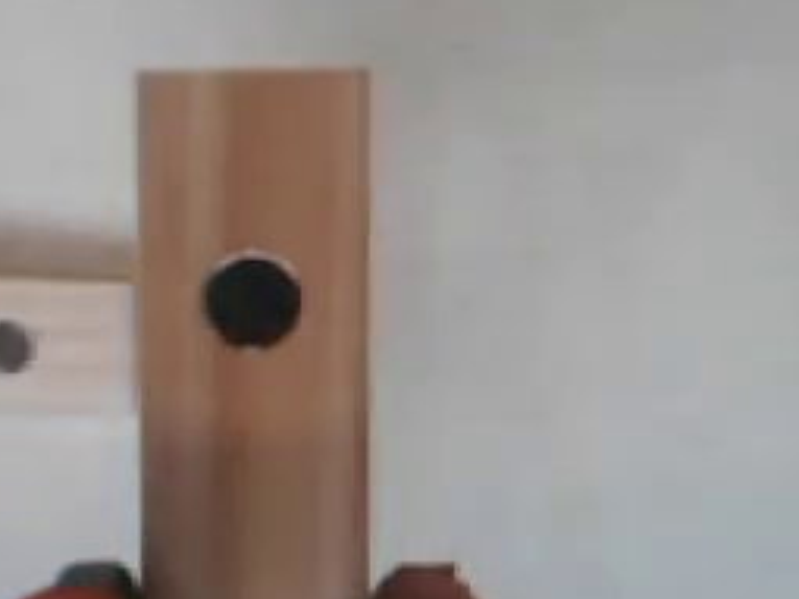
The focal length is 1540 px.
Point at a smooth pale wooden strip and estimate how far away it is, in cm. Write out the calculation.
Pixel: (255, 161)
Edge pixels: (144, 579), (364, 580)
Apparent size = √((364 − 144)² + (580 − 579)²) = 220 px
Actual size ≈ 1.5 cm
Depth = focal length × actual size ÷ apparent size = 1540 × 1.5 ÷ 220 = 10.5 cm
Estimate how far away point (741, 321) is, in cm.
18.6
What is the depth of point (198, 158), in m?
0.102
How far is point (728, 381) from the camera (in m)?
0.187
